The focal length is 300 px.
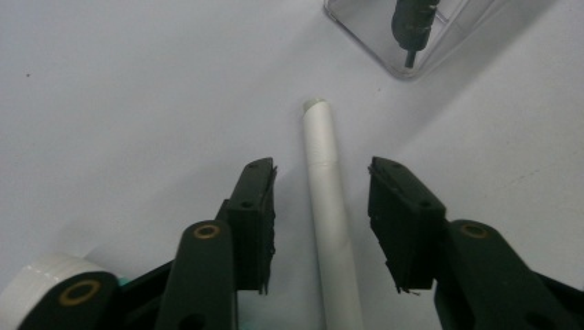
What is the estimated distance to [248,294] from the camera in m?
0.112

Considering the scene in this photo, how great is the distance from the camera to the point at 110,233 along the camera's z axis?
0.117 m

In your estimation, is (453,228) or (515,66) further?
(515,66)

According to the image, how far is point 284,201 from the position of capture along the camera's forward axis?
0.398 feet

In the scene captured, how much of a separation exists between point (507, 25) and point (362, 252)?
0.442ft

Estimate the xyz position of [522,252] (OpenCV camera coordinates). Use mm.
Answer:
(91, 35, 116)

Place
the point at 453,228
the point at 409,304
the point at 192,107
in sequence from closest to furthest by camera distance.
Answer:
the point at 453,228 < the point at 409,304 < the point at 192,107

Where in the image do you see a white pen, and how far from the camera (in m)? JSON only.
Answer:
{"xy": [329, 206], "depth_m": 0.114}

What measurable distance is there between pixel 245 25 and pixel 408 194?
0.116 meters

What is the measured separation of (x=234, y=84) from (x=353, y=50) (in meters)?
0.059

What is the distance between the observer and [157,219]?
0.119 meters

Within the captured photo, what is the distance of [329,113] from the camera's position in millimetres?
128

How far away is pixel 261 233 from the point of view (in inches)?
2.81

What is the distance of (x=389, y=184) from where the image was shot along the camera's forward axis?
3.26 inches

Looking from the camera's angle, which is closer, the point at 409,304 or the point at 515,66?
the point at 409,304

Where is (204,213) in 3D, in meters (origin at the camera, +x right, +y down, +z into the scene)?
(-0.035, 0.020, 0.120)

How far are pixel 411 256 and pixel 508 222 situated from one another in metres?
0.077

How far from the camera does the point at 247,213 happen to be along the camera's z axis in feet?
0.230
